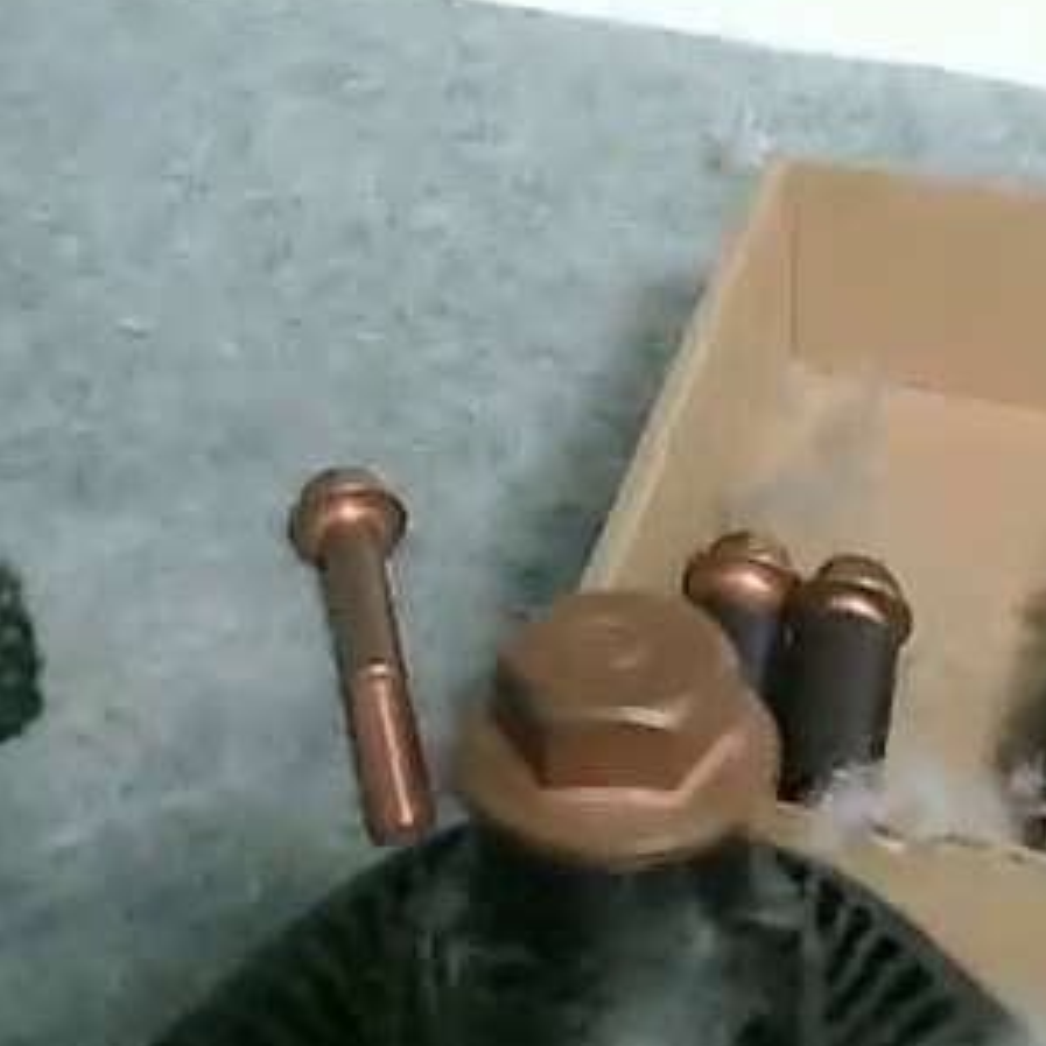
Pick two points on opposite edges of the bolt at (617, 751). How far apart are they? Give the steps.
True size: about 2.0 cm
Edge pixels: (617, 592), (617, 865)
Size in pixels = 865 - 592 = 273 px
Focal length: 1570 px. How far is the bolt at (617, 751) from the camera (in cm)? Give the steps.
Depth = focal length * true size / size in pixels = 1570 * 2.0 / 273 = 11.5 cm
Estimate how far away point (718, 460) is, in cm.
28.0
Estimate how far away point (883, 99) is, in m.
0.46
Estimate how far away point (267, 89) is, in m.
0.44
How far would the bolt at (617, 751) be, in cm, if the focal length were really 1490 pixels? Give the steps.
Depth = focal length * true size / size in pixels = 1490 * 2.0 / 273 = 10.9 cm
